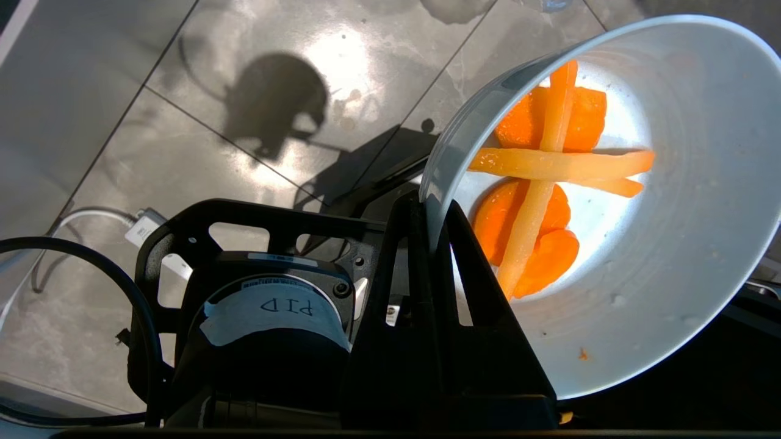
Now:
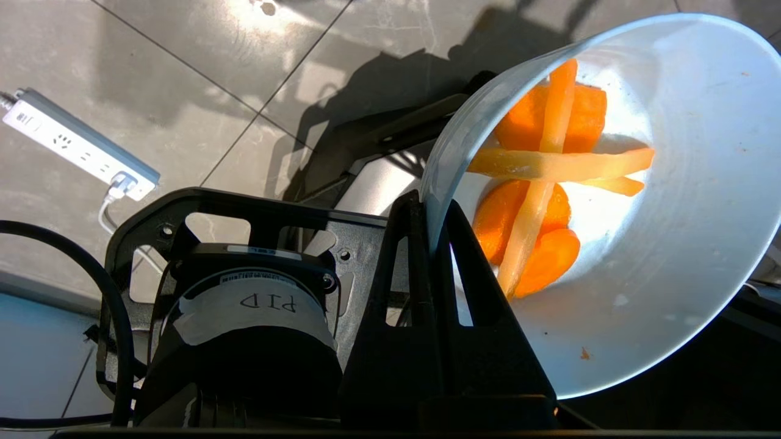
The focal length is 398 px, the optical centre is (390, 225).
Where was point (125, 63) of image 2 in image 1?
[229, 179]
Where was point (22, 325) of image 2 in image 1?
out of view
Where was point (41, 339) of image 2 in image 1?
out of view
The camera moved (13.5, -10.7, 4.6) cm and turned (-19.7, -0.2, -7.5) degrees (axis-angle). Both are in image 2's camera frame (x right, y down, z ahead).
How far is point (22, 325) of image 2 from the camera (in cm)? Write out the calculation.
Same point in image 1: out of view, so can't triangulate
Depth by eye: about 81.3 cm
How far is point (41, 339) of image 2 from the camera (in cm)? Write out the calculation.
Same point in image 1: out of view, so can't triangulate
Depth by eye: about 81.8 cm
